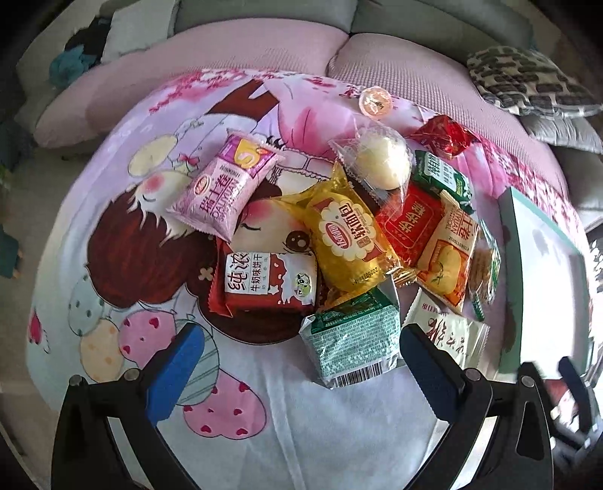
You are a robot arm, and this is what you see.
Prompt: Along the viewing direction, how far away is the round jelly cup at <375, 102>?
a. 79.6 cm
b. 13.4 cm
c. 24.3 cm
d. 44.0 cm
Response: c

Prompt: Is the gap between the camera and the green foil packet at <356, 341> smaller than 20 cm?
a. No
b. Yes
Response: b

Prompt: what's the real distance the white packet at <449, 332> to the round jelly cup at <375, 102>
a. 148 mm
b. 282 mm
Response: b

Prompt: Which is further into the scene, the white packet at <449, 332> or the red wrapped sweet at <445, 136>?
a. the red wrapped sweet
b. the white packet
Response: a

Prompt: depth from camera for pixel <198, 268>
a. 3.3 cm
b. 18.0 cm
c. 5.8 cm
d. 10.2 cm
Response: b

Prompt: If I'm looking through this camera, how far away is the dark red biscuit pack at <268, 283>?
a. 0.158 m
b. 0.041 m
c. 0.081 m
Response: a

